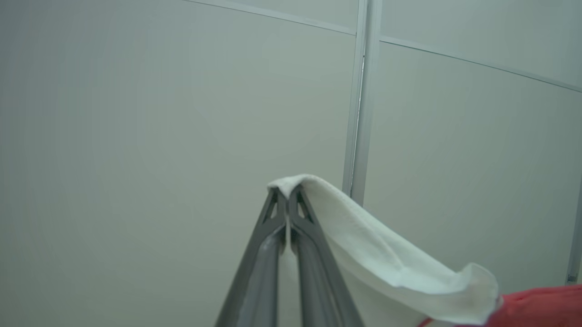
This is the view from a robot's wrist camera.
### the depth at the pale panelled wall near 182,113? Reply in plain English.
The picture puts the pale panelled wall near 182,113 at a depth of 46.0 centimeters.

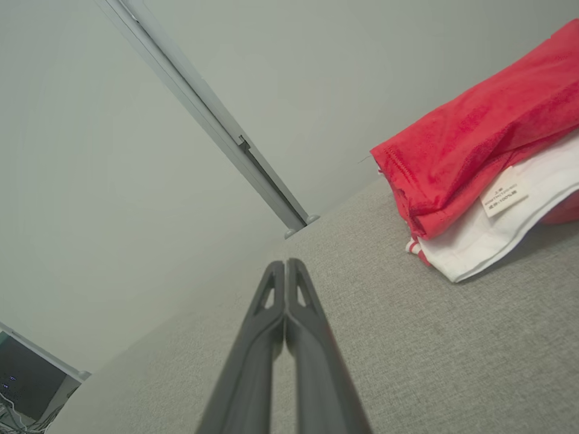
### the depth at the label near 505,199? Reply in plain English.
The picture puts the label near 505,199 at a depth of 18.9 centimeters.

